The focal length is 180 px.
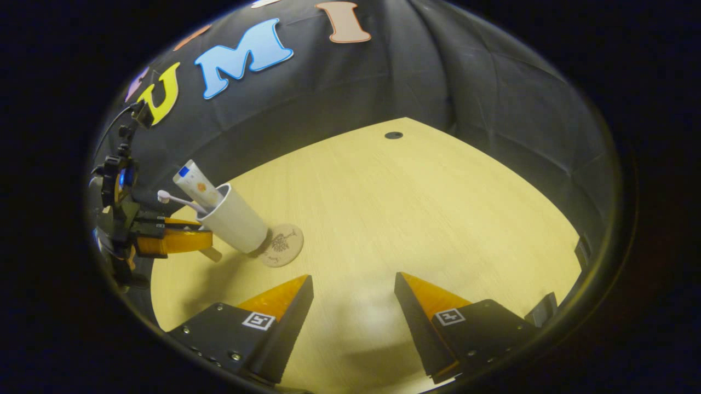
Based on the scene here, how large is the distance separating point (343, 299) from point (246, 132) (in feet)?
1.941

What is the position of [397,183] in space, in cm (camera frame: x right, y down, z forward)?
(8.5, -3.9, 31.3)

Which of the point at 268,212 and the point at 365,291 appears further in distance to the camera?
the point at 268,212

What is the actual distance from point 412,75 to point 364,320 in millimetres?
734

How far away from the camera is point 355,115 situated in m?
0.535

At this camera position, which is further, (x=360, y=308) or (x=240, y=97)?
(x=240, y=97)

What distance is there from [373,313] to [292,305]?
0.117 metres

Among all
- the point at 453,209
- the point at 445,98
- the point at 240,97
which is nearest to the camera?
the point at 453,209

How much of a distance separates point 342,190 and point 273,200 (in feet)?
0.534

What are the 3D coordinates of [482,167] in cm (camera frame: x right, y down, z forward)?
(27.4, -8.1, 28.5)

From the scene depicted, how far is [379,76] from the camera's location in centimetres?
45.1

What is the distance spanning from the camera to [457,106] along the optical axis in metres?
0.438

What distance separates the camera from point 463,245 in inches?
7.55

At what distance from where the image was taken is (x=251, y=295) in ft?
0.660

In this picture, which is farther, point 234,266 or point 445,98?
point 445,98

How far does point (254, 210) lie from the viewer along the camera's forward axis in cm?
35.6

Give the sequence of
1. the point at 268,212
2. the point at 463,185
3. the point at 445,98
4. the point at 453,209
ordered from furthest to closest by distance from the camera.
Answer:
1. the point at 445,98
2. the point at 268,212
3. the point at 463,185
4. the point at 453,209

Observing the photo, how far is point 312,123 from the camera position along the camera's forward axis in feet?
1.693

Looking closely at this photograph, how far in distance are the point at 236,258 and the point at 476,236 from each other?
0.398 meters

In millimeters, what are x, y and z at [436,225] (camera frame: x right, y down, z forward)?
(122, 39, 227)

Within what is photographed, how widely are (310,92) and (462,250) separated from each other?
0.592m

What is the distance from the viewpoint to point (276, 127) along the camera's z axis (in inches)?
19.22

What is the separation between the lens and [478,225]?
204mm
